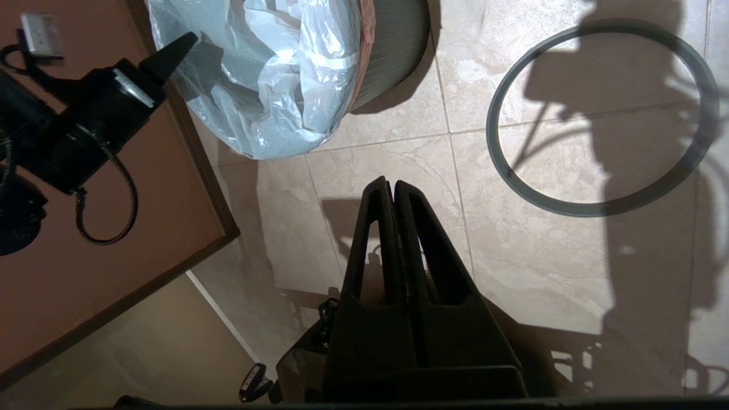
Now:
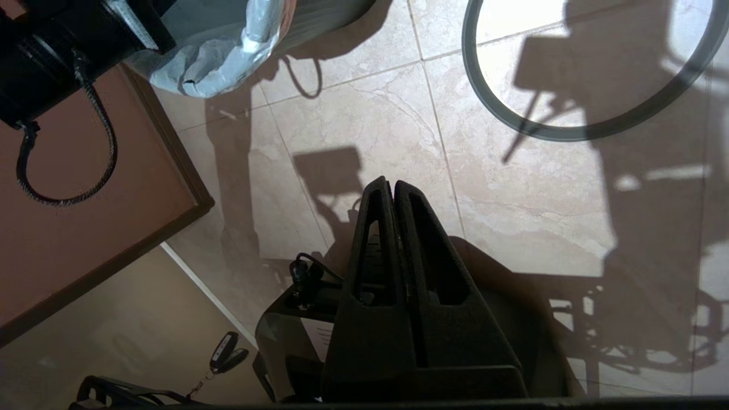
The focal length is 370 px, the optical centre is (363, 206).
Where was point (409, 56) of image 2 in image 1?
[437, 128]
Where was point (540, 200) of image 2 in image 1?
[547, 262]
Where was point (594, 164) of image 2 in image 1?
[597, 237]
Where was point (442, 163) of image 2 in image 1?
[460, 221]
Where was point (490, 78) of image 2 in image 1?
[509, 155]
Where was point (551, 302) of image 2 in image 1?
[553, 353]
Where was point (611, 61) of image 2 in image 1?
[614, 153]
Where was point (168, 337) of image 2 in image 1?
[181, 357]
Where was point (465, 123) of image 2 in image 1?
[484, 190]
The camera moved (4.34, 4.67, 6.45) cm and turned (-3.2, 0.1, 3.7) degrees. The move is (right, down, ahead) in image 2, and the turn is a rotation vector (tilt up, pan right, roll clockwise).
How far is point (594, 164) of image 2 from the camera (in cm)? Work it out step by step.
In image 1: (597, 237)
Lens distortion: small
Without the rotation = (597, 237) rotated by (3.2, -0.1, -3.7) degrees = (596, 201)
Parallax in y = 201 - 164 = 37 px
Pixels from centre = 201 - 206 = -5 px
Depth = (focal length * move down - pixels from centre * move ahead) / parallax = (370 * 4.67 - (-5) * 6.45) / 37 = (1727.9 - (-32.25)) / 37 = 1760.15 / 37 = 47.6 cm
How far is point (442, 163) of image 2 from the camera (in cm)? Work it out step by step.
In image 1: (460, 221)
Lens distortion: small
Without the rotation = (460, 221) rotated by (3.2, -0.1, -3.7) degrees = (459, 194)
Parallax in y = 194 - 163 = 31 px
Pixels from centre = 194 - 206 = -12 px
Depth = (focal length * move down - pixels from centre * move ahead) / parallax = (370 * 4.67 - (-12) * 6.45) / 31 = (1727.9 - (-77.4)) / 31 = 1805.3 / 31 = 58.2 cm
